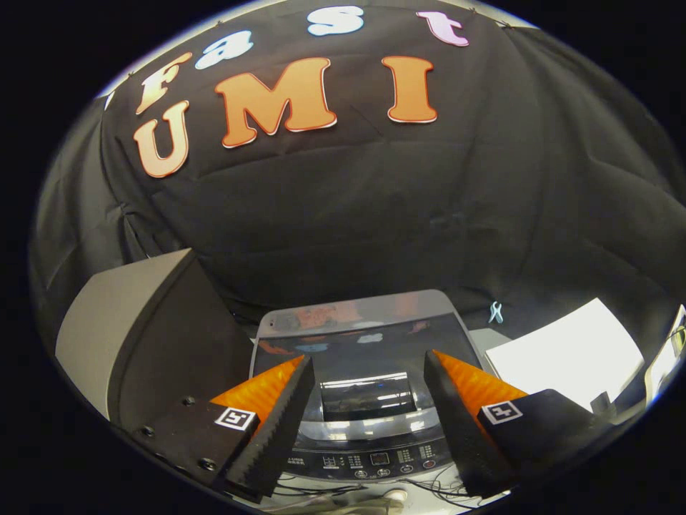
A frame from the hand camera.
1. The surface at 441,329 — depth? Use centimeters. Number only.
37.0
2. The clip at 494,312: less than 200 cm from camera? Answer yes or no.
Yes.
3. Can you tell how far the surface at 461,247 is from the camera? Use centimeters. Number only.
87.1
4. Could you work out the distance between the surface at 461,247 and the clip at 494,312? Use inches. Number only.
21.7
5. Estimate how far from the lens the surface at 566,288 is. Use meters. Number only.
0.712
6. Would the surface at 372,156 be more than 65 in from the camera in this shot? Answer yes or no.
No.
